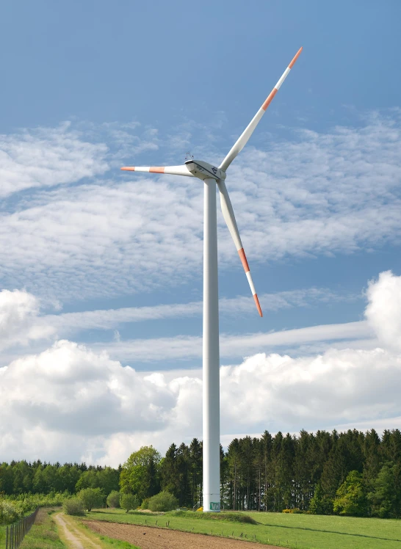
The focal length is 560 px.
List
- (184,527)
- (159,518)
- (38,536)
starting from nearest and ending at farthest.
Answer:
(38,536) → (184,527) → (159,518)

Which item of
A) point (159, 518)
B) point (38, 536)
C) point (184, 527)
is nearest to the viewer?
point (38, 536)

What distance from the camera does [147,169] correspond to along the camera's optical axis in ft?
247

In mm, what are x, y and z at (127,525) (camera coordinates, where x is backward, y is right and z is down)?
(-69938, -9155, 31420)

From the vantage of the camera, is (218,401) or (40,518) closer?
(218,401)

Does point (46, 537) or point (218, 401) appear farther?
point (218, 401)

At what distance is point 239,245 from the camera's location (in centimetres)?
6700

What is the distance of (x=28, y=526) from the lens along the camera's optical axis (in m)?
55.9

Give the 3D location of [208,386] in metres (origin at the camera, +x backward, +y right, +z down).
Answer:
(-60.94, 0.92, 12.23)

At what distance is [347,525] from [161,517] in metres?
25.6

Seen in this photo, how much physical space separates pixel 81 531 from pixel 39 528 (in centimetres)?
576

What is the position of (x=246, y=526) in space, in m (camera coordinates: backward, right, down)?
(-61.66, 5.07, 27.86)

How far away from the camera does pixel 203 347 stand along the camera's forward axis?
6238 centimetres

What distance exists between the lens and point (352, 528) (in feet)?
237

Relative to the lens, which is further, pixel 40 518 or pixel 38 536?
pixel 40 518

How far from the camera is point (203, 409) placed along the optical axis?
6091cm

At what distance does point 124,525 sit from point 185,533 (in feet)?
54.1

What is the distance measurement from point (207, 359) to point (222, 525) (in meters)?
17.7

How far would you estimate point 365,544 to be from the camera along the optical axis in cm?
5269

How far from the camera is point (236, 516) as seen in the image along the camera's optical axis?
65188mm

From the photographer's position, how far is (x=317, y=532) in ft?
203

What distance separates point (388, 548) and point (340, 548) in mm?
4952

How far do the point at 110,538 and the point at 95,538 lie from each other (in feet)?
8.72
